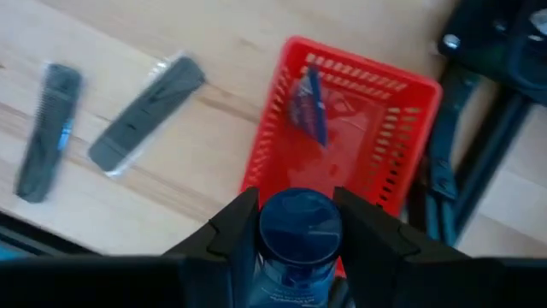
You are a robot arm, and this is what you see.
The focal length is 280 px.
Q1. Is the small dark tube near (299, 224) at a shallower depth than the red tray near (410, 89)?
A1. Yes.

